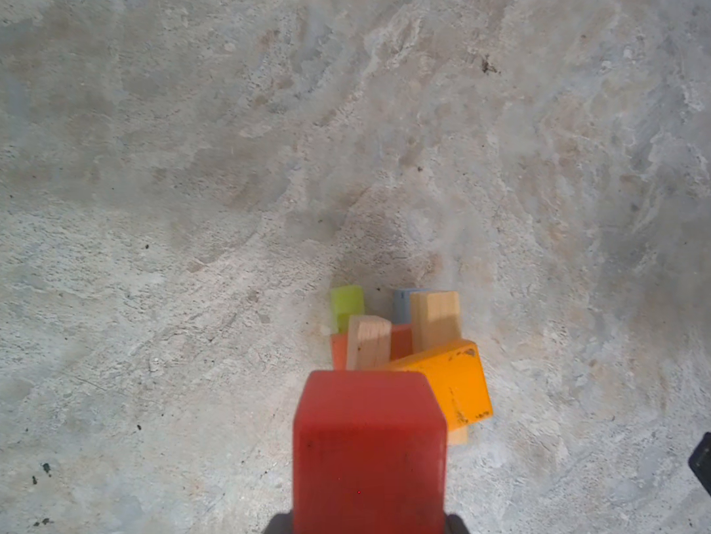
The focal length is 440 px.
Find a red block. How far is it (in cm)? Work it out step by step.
Location: (368, 425)
Edges: (293, 511), (443, 511)
Span in the image = 443 - 293 = 150 px
Real span ≈ 2.9 cm
Distance from the camera = focal length · real span / span in the image = 440 · 2.9 / 150 = 8.5 cm
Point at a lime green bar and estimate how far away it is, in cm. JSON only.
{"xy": [347, 296], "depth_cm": 22.4}
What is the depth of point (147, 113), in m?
0.239
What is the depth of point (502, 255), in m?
0.265
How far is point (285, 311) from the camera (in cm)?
24.9
